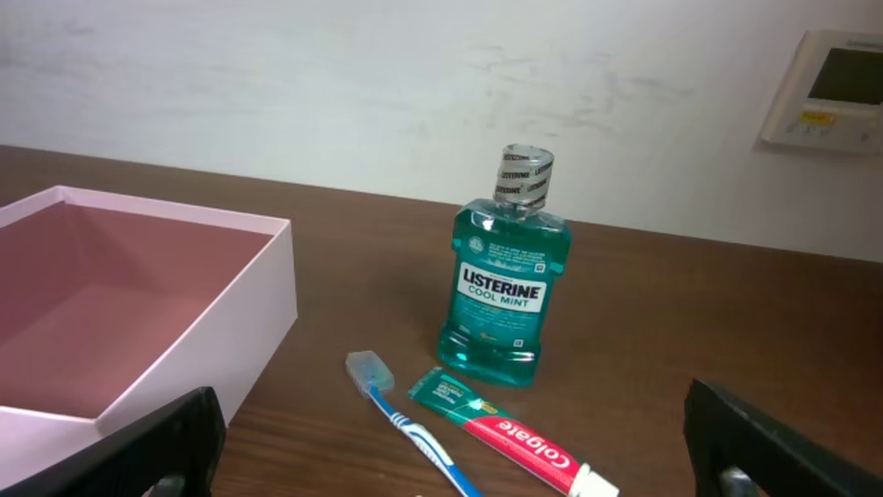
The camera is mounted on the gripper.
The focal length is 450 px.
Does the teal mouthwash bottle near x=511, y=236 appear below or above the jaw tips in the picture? In the picture, the teal mouthwash bottle near x=511, y=236 is above the jaw tips.
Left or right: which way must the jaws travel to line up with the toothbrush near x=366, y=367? Left, that's it.
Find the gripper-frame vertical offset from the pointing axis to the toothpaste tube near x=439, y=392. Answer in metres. In the gripper's own frame, the vertical correction needed to align with the toothpaste tube near x=439, y=392 is 0.151 m down.
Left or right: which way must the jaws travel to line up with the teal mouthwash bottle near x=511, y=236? Right, that's it.
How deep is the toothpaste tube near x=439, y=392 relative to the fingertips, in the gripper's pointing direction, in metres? Estimated 0.170 m.
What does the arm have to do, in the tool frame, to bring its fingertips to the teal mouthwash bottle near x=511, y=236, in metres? Go 0.044 m right, 0.038 m down and 0.183 m forward.
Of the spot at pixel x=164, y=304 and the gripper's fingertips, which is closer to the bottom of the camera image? The gripper's fingertips are nearer the bottom of the camera image than the spot at pixel x=164, y=304.
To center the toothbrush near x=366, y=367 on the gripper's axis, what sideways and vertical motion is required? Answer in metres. Aligning the claw with the toothbrush near x=366, y=367 in the tool frame takes 0.054 m left and 0.146 m down.
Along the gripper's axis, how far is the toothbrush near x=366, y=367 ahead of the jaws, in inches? That'd be 7.5 in.
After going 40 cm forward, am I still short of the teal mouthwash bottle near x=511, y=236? no
